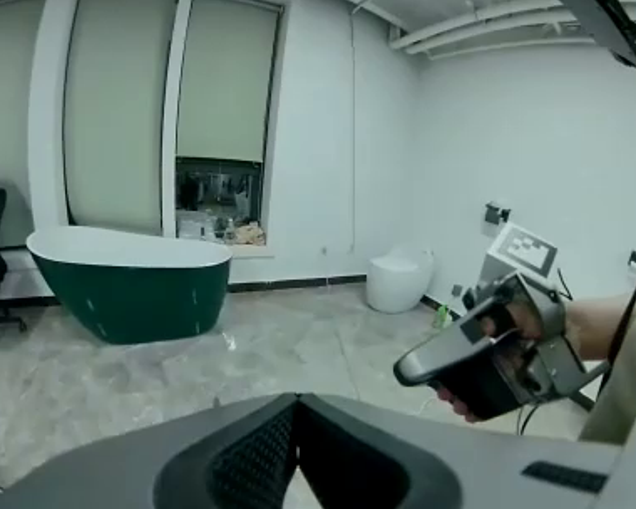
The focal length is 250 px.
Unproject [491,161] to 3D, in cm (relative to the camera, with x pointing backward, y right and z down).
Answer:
(-189.8, 145.4, -79.0)

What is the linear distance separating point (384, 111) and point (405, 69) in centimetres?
57.8

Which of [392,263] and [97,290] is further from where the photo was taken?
[392,263]

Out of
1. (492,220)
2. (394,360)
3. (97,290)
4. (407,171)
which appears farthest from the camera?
(407,171)

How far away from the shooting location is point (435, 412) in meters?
1.19

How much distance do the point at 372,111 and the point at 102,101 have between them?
229.8 centimetres

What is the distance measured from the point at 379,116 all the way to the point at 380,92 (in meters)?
0.24

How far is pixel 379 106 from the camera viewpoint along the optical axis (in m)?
2.31

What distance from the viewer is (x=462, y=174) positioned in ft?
6.97

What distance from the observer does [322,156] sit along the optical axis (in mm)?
2209

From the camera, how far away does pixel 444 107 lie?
2204mm

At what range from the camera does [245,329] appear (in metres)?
1.69

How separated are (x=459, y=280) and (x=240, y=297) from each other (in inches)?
77.36

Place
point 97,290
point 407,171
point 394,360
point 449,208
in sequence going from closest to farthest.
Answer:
point 97,290, point 394,360, point 449,208, point 407,171

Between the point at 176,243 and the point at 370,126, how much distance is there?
2.02m

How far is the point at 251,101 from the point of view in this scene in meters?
1.94

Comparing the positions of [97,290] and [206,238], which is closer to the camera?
[97,290]

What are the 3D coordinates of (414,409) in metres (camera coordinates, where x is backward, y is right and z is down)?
(-1.203, 0.538, 0.826)

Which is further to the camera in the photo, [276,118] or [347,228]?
[347,228]

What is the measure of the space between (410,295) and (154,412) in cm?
210.6

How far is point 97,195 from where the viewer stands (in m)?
1.56

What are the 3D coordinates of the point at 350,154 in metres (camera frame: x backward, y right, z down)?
(-2.328, 0.313, -0.936)

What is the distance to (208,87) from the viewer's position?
174.2 centimetres
